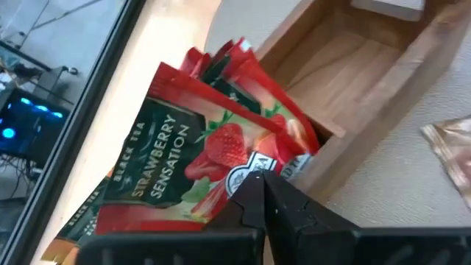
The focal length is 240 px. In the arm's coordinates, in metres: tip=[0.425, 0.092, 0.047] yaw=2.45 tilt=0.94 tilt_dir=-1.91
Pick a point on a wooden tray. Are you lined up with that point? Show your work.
Wooden tray: at (355, 59)
Spot straight below the gripper: (259, 176)
Gap right in the picture ~ 0.059 m
Gap up in the picture ~ 0.087 m
Picture right, in the arm's axes = (cos(yaw), sin(yaw)) = (cos(2.45), sin(2.45)) = (-0.770, 0.638)
Picture up, in the arm's axes = (-sin(yaw), cos(yaw)) = (-0.638, -0.770)
Move = gap right * picture right + gap up * picture up = 0.059 * (-0.770, 0.638) + 0.087 * (-0.638, -0.770) = (-0.101, -0.029) m
Target = tip + move = (0.425, 0.092) + (-0.101, -0.029) = (0.324, 0.063) m
Distance to move = sqrt((-0.101)**2 + (-0.029)**2) = 0.105 m
Lined up (within 0.02 m)? 0.105 >= 0.02, so no
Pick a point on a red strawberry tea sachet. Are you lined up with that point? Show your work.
Red strawberry tea sachet: at (190, 157)
Spot straight below the gripper: (259, 176)
Gap right in the picture ~ -0.022 m
Gap up in the picture ~ 0.004 m
Picture right, in the arm's axes = (cos(yaw), sin(yaw)) = (cos(2.45), sin(2.45)) = (-0.770, 0.638)
Picture up, in the arm's axes = (-sin(yaw), cos(yaw)) = (-0.638, -0.770)
Move = gap right * picture right + gap up * picture up = -0.022 * (-0.770, 0.638) + 0.004 * (-0.638, -0.770) = (0.014, -0.017) m
Target = tip + move = (0.425, 0.092) + (0.014, -0.017) = (0.439, 0.075) m
Distance to move = sqrt(0.014**2 + (-0.017)**2) = 0.022 m
Lined up (within 0.02 m)? 0.022 >= 0.02, so no
